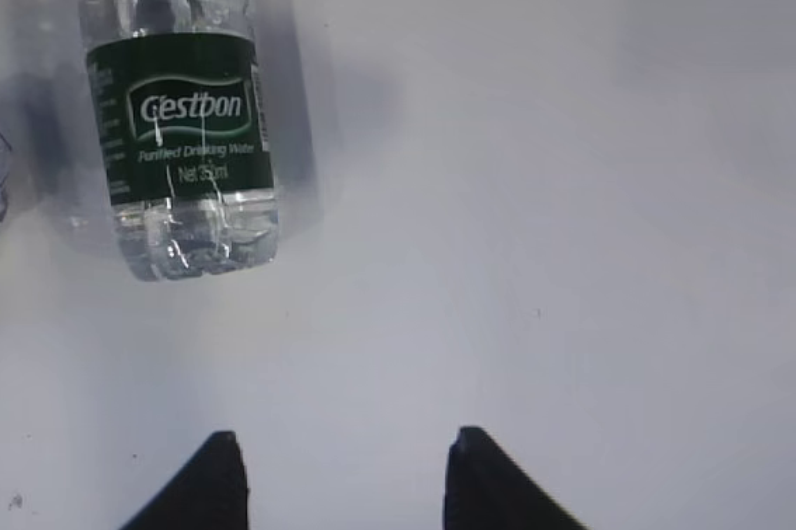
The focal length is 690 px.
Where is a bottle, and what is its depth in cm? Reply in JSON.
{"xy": [173, 72], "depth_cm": 23.2}
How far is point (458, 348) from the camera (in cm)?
31.1
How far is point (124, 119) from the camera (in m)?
0.24
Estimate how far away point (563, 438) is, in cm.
32.0
